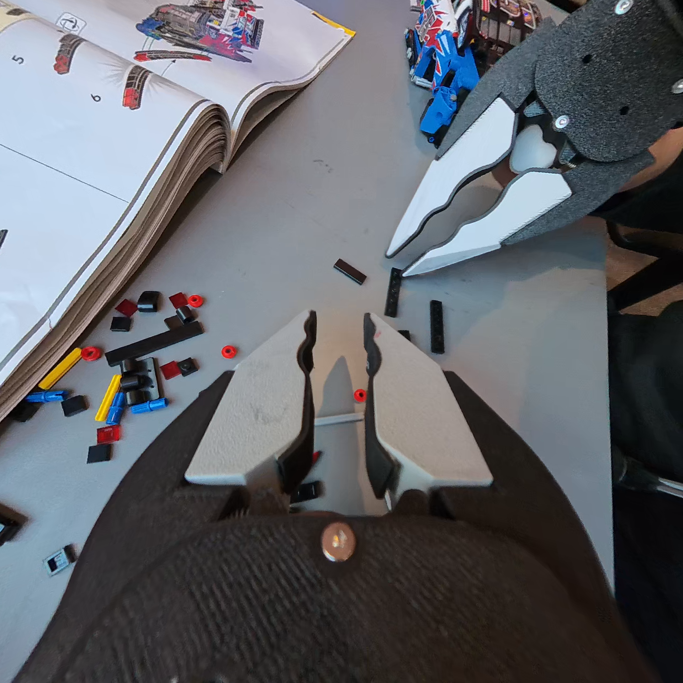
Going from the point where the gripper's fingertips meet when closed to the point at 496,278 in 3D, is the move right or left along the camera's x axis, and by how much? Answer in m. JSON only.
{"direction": "right", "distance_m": 0.129}

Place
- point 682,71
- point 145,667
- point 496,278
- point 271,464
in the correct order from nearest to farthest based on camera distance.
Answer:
point 145,667 < point 271,464 < point 682,71 < point 496,278

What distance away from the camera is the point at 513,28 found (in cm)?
26.4

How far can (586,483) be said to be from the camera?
18.8 centimetres

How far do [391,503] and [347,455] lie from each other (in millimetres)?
34

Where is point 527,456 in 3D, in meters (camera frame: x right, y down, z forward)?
(0.044, 0.027, 0.068)

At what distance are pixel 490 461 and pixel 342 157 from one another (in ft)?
0.870

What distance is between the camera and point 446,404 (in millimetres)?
82

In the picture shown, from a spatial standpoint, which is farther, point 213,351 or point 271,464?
point 213,351

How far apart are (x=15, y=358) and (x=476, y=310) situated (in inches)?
10.56

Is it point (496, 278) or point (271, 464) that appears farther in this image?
point (496, 278)

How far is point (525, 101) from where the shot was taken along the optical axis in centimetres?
15.7

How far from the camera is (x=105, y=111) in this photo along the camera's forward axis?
0.512 feet

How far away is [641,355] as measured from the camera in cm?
21.9

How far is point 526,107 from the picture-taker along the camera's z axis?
160mm

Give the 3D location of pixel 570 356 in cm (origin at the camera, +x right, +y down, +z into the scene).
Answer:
(18.0, 1.2, 22.5)

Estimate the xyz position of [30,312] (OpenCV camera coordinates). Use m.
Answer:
(-0.145, -0.014, 0.133)

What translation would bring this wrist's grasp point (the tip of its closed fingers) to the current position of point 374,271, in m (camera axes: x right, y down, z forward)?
(0.025, -0.037, 0.062)

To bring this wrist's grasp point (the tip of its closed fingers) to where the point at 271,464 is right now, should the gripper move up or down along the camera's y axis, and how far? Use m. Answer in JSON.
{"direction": "down", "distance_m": 0.044}

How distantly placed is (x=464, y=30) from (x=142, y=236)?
32.3cm

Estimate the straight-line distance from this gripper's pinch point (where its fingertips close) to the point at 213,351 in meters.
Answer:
0.079

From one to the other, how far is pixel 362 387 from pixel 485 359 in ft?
0.315

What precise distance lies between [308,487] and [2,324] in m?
0.162

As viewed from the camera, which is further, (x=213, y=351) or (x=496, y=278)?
(x=496, y=278)

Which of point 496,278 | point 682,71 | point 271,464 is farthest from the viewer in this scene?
point 496,278

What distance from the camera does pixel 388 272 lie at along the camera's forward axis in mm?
216

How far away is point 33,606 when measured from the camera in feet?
0.380
